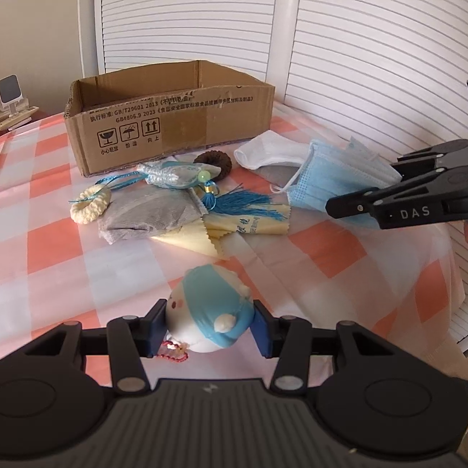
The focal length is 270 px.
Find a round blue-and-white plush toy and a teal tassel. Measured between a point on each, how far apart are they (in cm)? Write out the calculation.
Round blue-and-white plush toy: at (210, 306), depth: about 12.2 cm
Teal tassel: at (235, 202), depth: about 24.3 cm
Offset across the image: about 7.0 cm
Depth offset = 24.3 - 12.2 = 12.1 cm
Distance = sqrt(offset across the image^2 + depth offset^2) = sqrt(7.0^2 + 12.1^2) = 14.0 cm
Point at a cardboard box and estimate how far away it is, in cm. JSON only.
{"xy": [124, 117], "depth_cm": 24.7}
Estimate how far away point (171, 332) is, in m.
0.128
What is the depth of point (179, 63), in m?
0.436
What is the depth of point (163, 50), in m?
0.646
